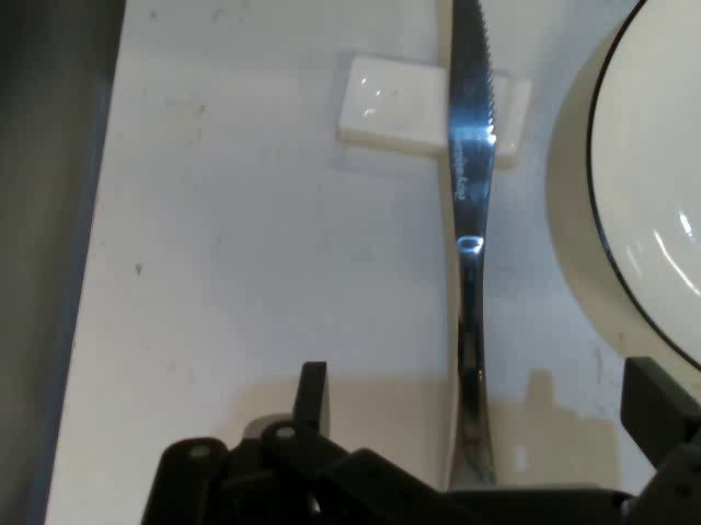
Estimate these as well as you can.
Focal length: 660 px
- Point to a knife, then give the depth in m. Don't guess: give null if it isn't shown.
= (469, 252), 0.256m
- Please estimate how far the plate @ (645, 218) lies from point (90, 178). In m, please. Just the number. Don't guess: give null if it isn't shown.
= 0.246
- camera to point (306, 21) distance pls
In m, please. Just the number.
= 0.284
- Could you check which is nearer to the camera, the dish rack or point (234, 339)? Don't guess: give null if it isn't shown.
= null
